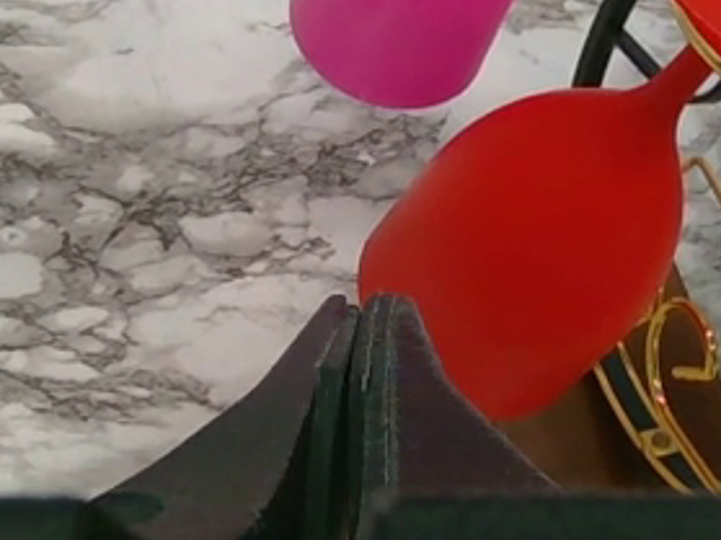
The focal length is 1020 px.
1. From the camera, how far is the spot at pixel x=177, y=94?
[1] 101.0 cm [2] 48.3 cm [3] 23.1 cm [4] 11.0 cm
2
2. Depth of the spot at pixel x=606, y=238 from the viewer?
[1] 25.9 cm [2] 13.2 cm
1
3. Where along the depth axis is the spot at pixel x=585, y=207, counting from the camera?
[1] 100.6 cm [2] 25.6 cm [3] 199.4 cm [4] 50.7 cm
2
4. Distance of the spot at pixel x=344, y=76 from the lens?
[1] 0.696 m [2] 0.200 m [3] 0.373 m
3
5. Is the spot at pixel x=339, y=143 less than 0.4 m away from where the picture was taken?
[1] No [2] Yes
1
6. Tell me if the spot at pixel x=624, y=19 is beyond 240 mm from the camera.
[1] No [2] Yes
2
